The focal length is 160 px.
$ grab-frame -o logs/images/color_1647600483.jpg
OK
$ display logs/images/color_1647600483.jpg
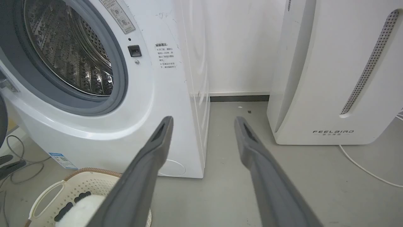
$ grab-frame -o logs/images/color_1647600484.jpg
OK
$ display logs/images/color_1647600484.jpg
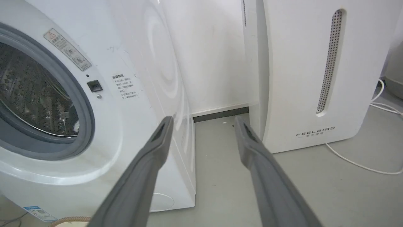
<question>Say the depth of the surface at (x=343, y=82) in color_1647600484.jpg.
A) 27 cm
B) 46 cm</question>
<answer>B) 46 cm</answer>
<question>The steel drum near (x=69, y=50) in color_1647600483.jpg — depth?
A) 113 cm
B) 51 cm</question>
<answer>B) 51 cm</answer>
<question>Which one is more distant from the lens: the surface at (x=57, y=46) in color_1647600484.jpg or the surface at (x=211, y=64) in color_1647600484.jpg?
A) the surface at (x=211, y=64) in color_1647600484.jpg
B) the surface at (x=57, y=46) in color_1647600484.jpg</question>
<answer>A) the surface at (x=211, y=64) in color_1647600484.jpg</answer>
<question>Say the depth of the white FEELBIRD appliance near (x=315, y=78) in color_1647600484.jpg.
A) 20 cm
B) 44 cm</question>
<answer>B) 44 cm</answer>
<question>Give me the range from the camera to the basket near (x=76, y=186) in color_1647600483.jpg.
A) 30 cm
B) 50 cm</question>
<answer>B) 50 cm</answer>
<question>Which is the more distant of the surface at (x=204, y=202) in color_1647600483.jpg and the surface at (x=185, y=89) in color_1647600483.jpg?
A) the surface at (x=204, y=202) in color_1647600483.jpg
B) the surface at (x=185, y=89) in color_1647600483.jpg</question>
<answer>A) the surface at (x=204, y=202) in color_1647600483.jpg</answer>
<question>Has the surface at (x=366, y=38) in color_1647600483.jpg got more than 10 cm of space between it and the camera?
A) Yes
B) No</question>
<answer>A) Yes</answer>
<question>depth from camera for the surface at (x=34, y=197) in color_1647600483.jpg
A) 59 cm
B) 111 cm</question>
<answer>A) 59 cm</answer>
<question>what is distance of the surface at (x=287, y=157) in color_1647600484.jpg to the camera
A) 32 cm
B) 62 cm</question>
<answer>B) 62 cm</answer>
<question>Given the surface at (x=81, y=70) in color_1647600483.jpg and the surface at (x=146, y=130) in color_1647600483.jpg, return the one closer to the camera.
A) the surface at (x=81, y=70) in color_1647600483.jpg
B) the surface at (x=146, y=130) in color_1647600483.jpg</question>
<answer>B) the surface at (x=146, y=130) in color_1647600483.jpg</answer>
